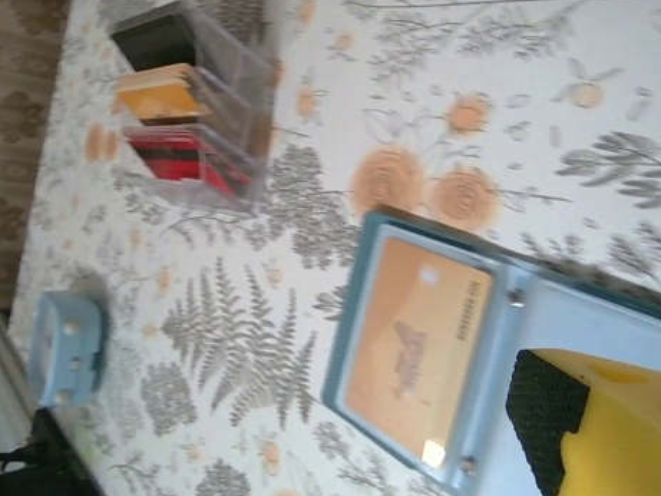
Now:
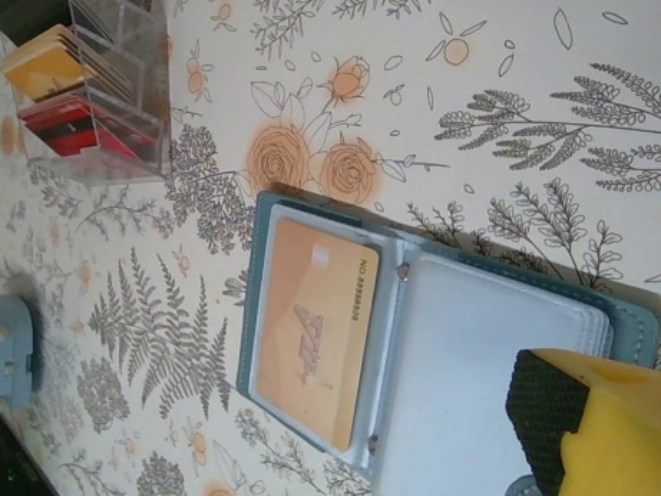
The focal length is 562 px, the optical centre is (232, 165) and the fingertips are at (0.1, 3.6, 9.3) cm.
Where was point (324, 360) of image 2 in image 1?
[424, 377]
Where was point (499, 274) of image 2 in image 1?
[621, 305]
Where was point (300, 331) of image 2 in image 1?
[399, 348]
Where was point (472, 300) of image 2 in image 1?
[590, 327]
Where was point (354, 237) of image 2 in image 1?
[467, 260]
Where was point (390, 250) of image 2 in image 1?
[503, 275]
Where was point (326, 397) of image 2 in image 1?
[421, 414]
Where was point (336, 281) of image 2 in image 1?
[443, 301]
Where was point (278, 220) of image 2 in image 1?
[386, 238]
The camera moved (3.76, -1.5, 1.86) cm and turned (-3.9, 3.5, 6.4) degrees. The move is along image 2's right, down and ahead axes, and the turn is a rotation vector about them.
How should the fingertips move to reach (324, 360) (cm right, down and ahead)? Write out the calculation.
Same point in image 1: (424, 377)
Lens distortion: small
With the camera's turn undone = (424, 377) rotated by (3.9, -3.5, -6.4) degrees = (402, 311)
Shift in x = 402 - 324 = 78 px
Pixels from centre = 402 - 232 = 170 px
Depth = (focal length * move right - pixels from centre * move ahead) / shift = (562 * 3.76 - 170 * 1.86) / 78 = (2113.12 - 316.2) / 78 = 1796.92 / 78 = 23.0 cm
Right of the camera = (x - centre x) * depth / focal length = (324 - 232) * 23.0 / 562 = 3.8 cm
Down from the camera = (y - centre y) * depth / focal length = (360 - 165) * 23.0 / 562 = 8.0 cm
From the fingertips = (right, down, depth) - fingertips = (3.8, 8.0, 23.0) - (0.1, 3.6, 9.3) = (3.7, 4.4, 13.7) cm
Is that point where the fingertips would close? no
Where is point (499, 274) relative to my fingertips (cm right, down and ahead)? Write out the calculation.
Same point in image 1: (621, 305)
Lens distortion: small
With the camera's turn undone = (621, 305) rotated by (3.9, -3.5, -6.4) degrees = (578, 221)
Shift in x = 578 - 499 = 79 px
Pixels from centre = 578 - 232 = 346 px
Depth = (focal length * move right - pixels from centre * move ahead) / shift = (562 * 3.76 - 346 * 1.86) / 79 = (2113.12 - 643.56) / 79 = 1469.56 / 79 = 18.6 cm
Right of the camera = (x - centre x) * depth / focal length = (499 - 232) * 18.6 / 562 = 8.8 cm
Down from the camera = (y - centre y) * depth / focal length = (274 - 165) * 18.6 / 562 = 3.6 cm
From the fingertips = (right, down, depth) - fingertips = (8.8, 3.6, 18.6) - (0.1, 3.6, 9.3) = (8.7, 0.0, 9.3) cm
Is that point where the fingertips would close? no
